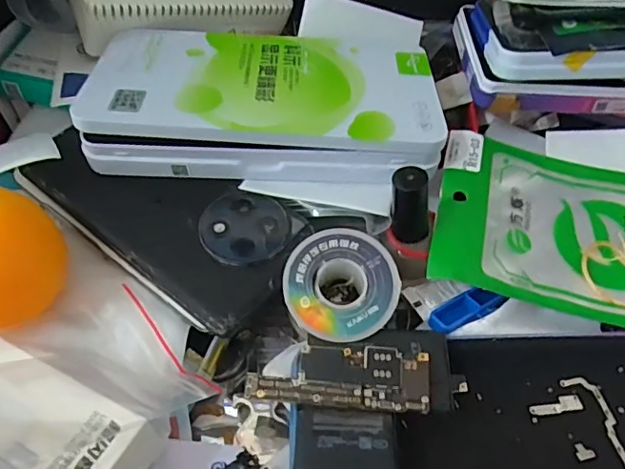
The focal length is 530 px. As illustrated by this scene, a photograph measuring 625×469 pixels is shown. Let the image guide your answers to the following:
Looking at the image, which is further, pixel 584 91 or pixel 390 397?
pixel 584 91

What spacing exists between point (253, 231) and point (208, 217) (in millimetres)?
25

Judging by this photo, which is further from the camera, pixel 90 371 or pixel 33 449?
pixel 90 371

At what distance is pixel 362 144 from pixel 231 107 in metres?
0.07

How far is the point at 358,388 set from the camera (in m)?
0.23

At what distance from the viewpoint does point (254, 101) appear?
0.920 feet

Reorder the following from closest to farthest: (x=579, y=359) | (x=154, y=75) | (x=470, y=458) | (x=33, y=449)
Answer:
(x=33, y=449), (x=470, y=458), (x=579, y=359), (x=154, y=75)

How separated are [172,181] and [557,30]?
8.99 inches

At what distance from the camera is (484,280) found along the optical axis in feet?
0.83

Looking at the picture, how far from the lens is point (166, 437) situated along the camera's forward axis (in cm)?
22.7

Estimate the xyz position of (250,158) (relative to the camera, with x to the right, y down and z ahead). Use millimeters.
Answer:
(-33, -40, 278)

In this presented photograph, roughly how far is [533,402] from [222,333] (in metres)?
0.14

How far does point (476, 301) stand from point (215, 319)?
130mm

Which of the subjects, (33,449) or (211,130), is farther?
(211,130)

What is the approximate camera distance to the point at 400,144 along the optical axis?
26.7 centimetres

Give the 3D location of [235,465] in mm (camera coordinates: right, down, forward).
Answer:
(-33, 98, 226)

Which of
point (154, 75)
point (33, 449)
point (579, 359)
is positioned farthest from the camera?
point (154, 75)

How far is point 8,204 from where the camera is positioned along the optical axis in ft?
0.79

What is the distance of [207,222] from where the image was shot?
26.7 centimetres

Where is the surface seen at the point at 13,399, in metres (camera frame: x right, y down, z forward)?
(-0.115, 0.064, 0.204)

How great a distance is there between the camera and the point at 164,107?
27.0cm

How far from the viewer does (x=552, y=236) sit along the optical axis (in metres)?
0.28

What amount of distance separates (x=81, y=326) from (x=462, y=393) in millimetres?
179
